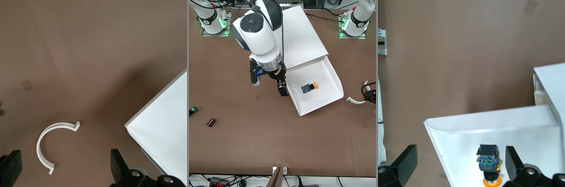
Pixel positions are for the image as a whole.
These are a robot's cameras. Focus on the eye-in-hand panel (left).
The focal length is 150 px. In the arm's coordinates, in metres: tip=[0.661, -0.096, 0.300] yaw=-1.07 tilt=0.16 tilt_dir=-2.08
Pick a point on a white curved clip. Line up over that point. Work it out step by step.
White curved clip: at (38, 149)
Spot straight below the gripper: (64, 93)
Gap right in the image: about -0.089 m
Gap up in the image: about -0.168 m
Image right, in the arm's axes = (cos(yaw), sin(yaw)) = (cos(-1.07), sin(-1.07)) = (0.480, -0.877)
Image up, in the arm's axes = (-sin(yaw), cos(yaw)) = (0.877, 0.480)
Move = gap right * image right + gap up * image up = -0.089 * (0.480, -0.877) + (-0.168) * (0.877, 0.480) = (-0.190, -0.003) m
New position = tip + move = (0.661, -0.096) + (-0.190, -0.003) = (0.471, -0.099) m
Distance to move = sqrt((-0.190)^2 + (-0.003)^2) = 0.190 m
Lined up to begin with (within 0.02 m)? 0.190 >= 0.02, so no
